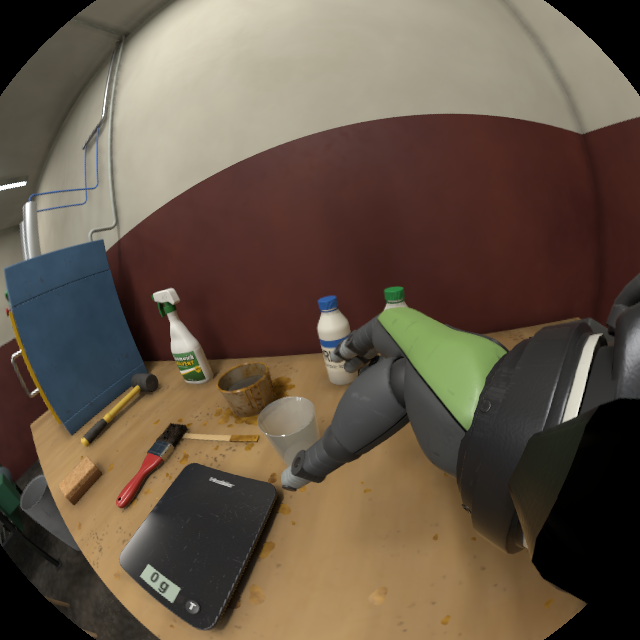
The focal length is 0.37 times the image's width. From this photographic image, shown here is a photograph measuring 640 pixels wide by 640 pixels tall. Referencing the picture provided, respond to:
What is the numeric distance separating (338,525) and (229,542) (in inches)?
4.89

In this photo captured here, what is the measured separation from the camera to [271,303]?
1.941 feet

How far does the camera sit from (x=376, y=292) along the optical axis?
0.519m

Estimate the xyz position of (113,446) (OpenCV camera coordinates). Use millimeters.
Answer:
(-476, 292, 337)

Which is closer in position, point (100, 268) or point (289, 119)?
point (289, 119)

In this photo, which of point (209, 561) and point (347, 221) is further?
point (347, 221)

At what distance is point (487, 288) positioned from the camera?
1.467 feet

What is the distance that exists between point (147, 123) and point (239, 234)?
629 mm

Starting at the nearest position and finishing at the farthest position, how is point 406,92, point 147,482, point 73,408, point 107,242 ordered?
point 147,482
point 406,92
point 73,408
point 107,242

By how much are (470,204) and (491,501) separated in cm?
54.6

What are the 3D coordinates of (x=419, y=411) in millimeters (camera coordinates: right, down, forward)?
(31, 28, 64)

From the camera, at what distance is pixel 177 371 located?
68.2 cm

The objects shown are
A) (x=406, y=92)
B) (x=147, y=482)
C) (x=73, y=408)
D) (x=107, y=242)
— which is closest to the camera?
(x=147, y=482)

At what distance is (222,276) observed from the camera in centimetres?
59.7

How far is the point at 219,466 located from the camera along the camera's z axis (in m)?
0.298

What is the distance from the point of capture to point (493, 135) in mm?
308

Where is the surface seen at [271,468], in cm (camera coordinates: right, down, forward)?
(-7.0, 21.4, 28.7)

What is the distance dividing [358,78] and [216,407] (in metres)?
0.821

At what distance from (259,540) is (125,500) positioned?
24.3 cm

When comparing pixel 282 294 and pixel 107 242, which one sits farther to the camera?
pixel 107 242

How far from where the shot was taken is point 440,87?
29.4 centimetres

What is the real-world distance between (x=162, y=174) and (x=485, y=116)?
899 millimetres

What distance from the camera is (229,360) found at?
2.250 ft
